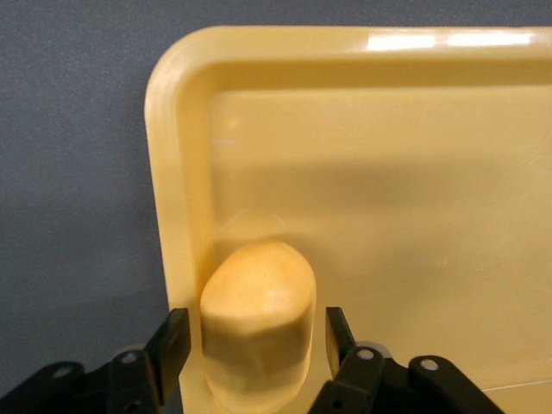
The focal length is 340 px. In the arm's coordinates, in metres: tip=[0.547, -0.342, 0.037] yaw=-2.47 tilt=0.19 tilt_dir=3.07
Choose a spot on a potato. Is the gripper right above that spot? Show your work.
Potato: pixel (258, 333)
Where the gripper would land: (257, 337)
Error right in the picture ≈ -0.001 m
Error up in the picture ≈ 0.012 m
Picture right, in the arm's axes = (cos(yaw), sin(yaw)) = (cos(-2.47), sin(-2.47)) = (-0.783, -0.622)
Picture up, in the arm's axes = (-sin(yaw), cos(yaw)) = (0.622, -0.783)
Move = error right · picture right + error up · picture up = -0.001 · (-0.783, -0.622) + 0.012 · (0.622, -0.783) = (0.008, -0.009) m
Goal = tip + move = (0.547, -0.342) + (0.008, -0.009) = (0.555, -0.351) m
Distance to move = √(0.008² + (-0.009)²) = 0.012 m
Lined up (within 0.02 m)? 0.012 < 0.02, so yes
